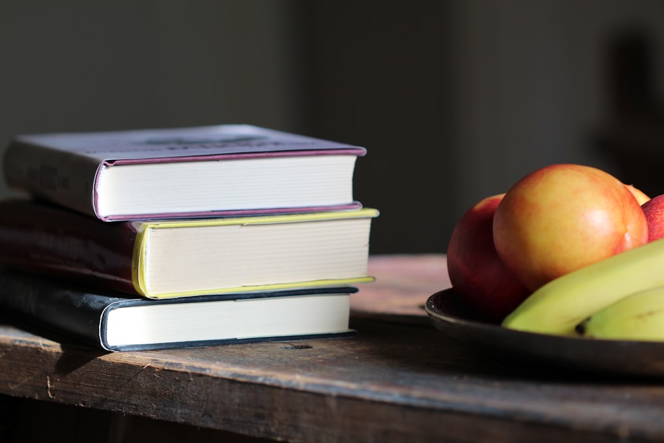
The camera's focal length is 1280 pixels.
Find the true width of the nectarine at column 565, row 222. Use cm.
About 7.2 centimeters
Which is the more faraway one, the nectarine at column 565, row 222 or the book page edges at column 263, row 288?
The book page edges
